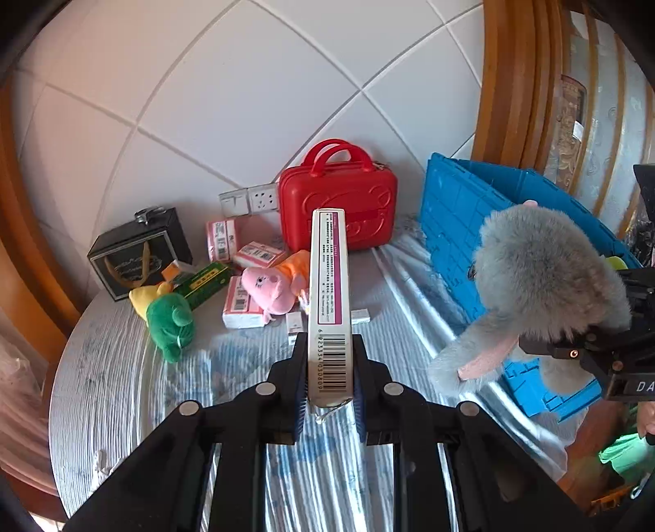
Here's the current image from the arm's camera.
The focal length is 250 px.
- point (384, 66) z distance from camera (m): 0.499
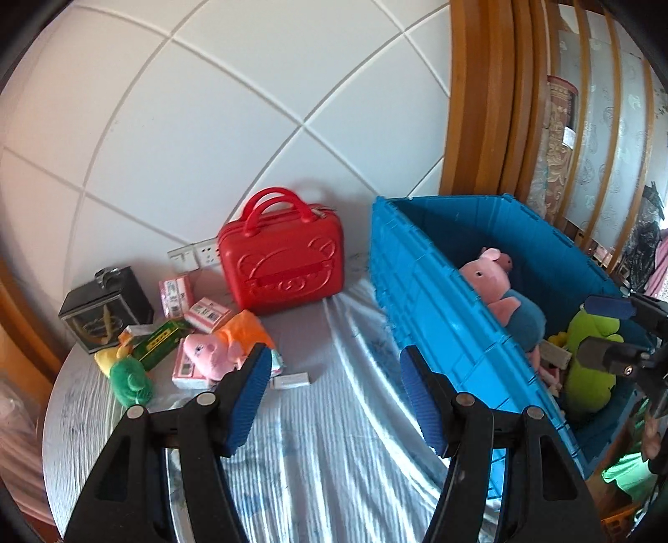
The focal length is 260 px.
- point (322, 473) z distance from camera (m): 0.364
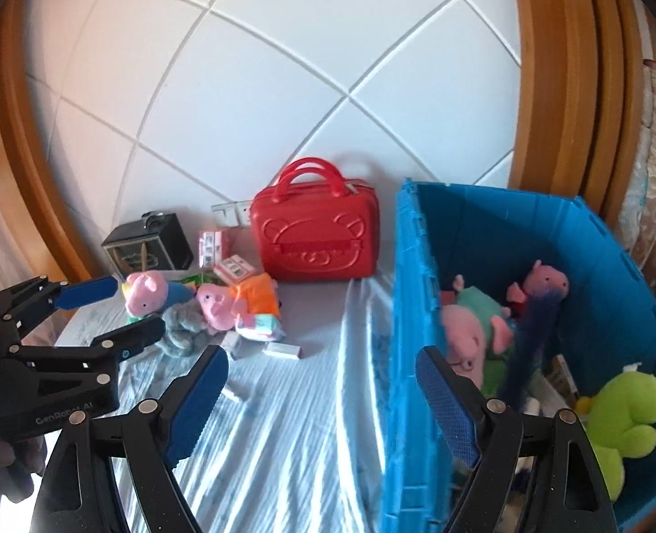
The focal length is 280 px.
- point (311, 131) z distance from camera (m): 0.619
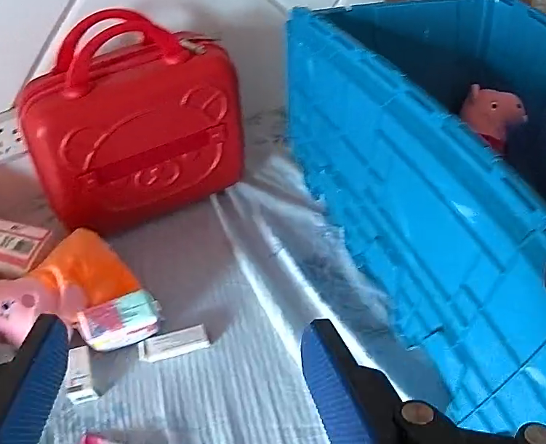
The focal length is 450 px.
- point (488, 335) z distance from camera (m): 0.313
